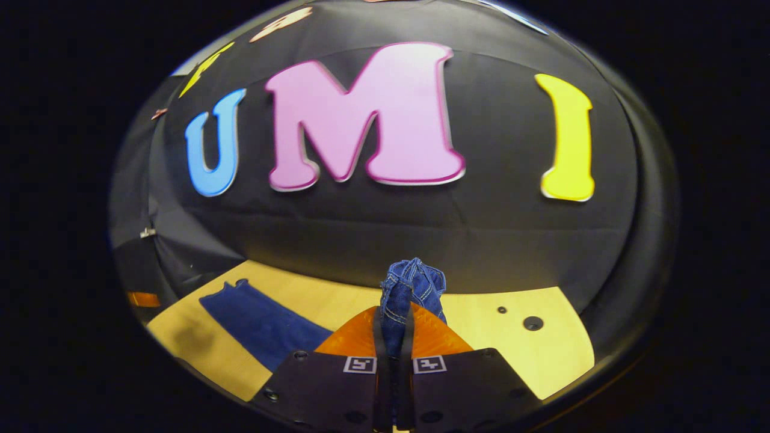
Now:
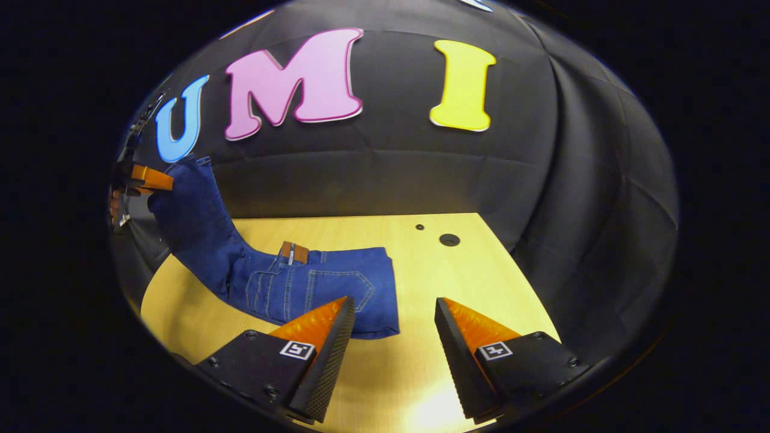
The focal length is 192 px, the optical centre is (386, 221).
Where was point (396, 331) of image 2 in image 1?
out of view
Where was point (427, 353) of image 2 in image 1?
out of view
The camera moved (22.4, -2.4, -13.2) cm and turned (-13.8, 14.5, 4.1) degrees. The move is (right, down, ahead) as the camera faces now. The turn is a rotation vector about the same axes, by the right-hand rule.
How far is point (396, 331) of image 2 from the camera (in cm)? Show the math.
Match in image 1: out of view, so can't triangulate
Estimated depth ~ 25.2 cm
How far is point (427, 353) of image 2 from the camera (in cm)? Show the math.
Match in image 1: out of view, so can't triangulate
Estimated depth ~ 22.9 cm
